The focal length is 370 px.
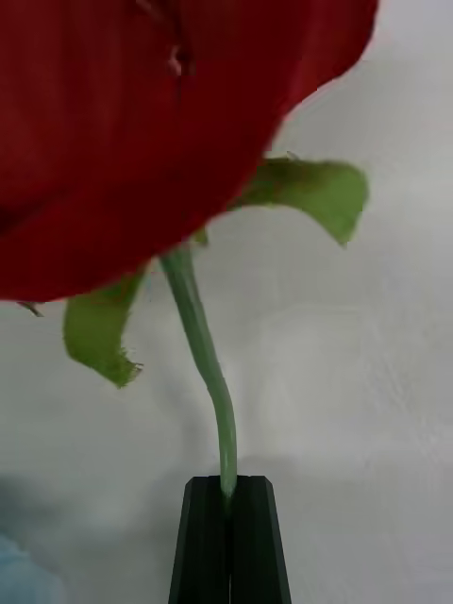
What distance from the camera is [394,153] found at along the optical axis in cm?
11.0

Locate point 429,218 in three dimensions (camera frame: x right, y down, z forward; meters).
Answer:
(0.064, -0.026, 0.114)

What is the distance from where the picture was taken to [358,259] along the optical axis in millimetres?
116

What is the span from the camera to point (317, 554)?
0.13 metres

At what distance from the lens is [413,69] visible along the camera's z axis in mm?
106

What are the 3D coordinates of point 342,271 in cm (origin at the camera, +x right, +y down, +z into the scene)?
(3.8, -1.0, 11.6)

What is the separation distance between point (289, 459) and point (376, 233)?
8.0 cm

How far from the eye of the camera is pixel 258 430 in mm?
124

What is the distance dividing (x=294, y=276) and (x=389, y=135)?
0.164 feet

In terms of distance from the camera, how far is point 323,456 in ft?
0.42

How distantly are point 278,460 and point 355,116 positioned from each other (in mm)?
112

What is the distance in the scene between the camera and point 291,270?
0.12m

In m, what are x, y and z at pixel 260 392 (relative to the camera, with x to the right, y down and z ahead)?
(0.013, 0.029, 0.122)

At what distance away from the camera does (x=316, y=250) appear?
0.12 meters

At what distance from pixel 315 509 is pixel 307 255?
8.9 centimetres

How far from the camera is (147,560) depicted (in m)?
0.13
